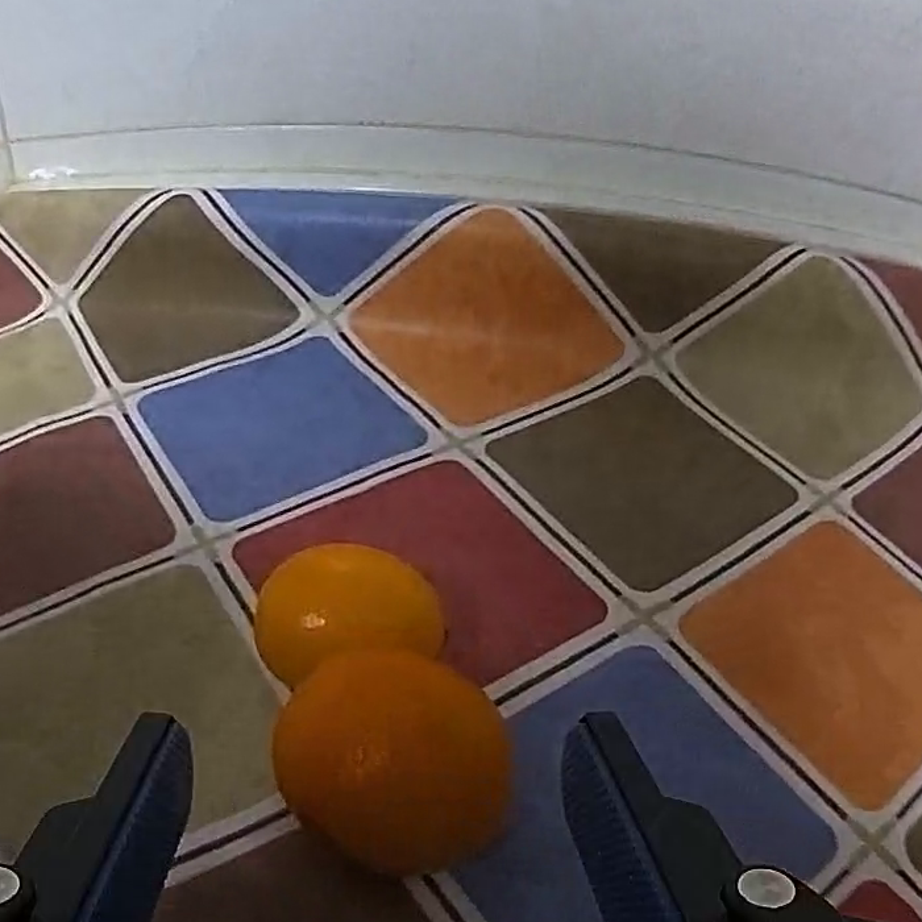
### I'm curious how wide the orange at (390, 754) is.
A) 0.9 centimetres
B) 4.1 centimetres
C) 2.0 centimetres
B

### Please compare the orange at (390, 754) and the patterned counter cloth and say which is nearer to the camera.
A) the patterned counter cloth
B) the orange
B

